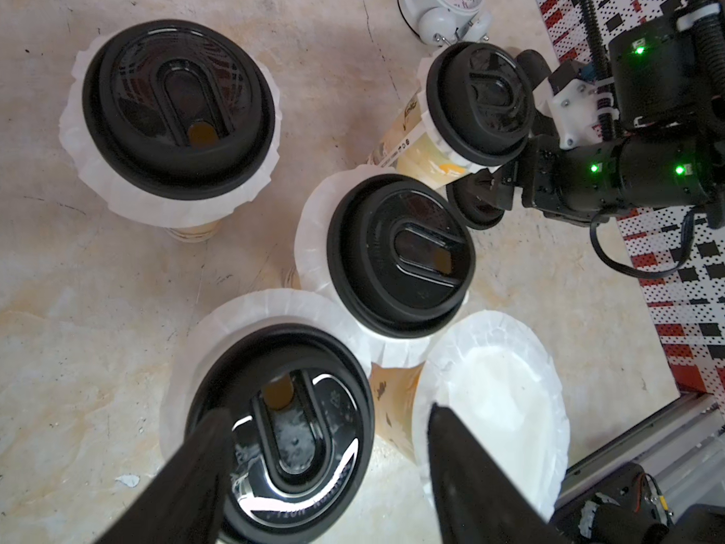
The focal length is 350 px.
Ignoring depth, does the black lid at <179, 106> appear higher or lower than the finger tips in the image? higher
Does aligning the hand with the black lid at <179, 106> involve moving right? no
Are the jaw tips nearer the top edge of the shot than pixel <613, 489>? yes
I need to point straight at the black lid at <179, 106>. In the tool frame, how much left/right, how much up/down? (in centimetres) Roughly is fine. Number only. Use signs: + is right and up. (-7, 6)
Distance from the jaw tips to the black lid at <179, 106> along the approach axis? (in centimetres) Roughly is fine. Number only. 11
